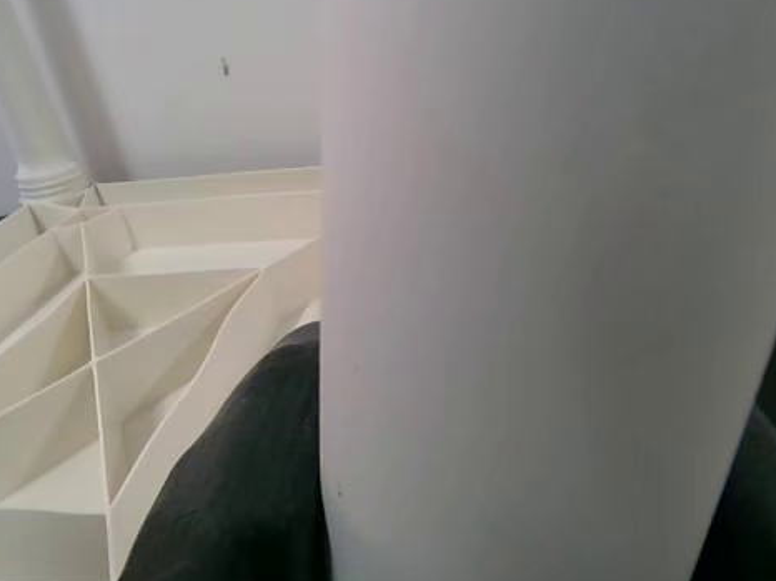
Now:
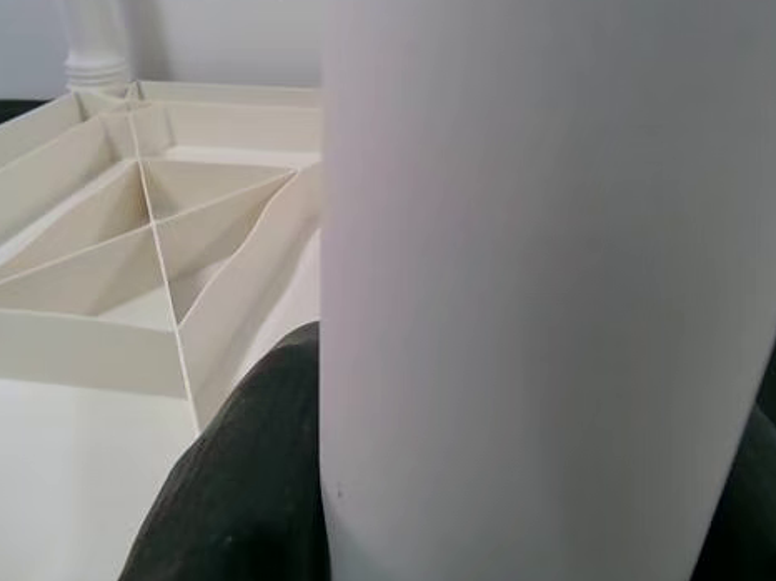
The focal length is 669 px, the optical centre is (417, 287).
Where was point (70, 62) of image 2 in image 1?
[20, 174]
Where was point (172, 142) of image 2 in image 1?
[133, 247]
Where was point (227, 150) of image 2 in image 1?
[191, 249]
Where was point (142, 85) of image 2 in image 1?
[100, 188]
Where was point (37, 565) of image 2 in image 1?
out of view
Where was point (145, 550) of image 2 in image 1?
on the gripper
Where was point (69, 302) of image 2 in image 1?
[1, 468]
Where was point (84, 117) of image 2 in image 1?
[39, 231]
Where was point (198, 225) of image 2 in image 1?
[151, 351]
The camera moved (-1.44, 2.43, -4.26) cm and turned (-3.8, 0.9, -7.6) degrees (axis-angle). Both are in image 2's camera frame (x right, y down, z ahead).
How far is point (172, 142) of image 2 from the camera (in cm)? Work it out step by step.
Match in image 1: (133, 247)
Lens distortion: small
With the camera's turn undone = (133, 247) rotated by (3.8, -0.9, 7.6) degrees = (129, 163)
Parallax in x = 129 - 172 = -43 px
Pixels from centre = 129 - 417 = -288 px
Depth = (focal length · move right - pixels from centre · move ahead) / parallax = (669 · (-1.44) - (-288) · (-4.26)) / (-43) = (-963.36 - 1226.88) / (-43) = -2190.24 / (-43) = 50.9 cm
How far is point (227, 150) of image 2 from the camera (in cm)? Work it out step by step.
Match in image 1: (191, 249)
Lens distortion: small
With the camera's turn undone = (191, 249) rotated by (3.8, -0.9, 7.6) degrees = (188, 173)
Parallax in x = 188 - 227 = -39 px
Pixels from centre = 188 - 417 = -229 px
Depth = (focal length · move right - pixels from centre · move ahead) / parallax = (669 · (-1.44) - (-229) · (-4.26)) / (-39) = (-963.36 - 975.54) / (-39) = -1938.9 / (-39) = 49.7 cm
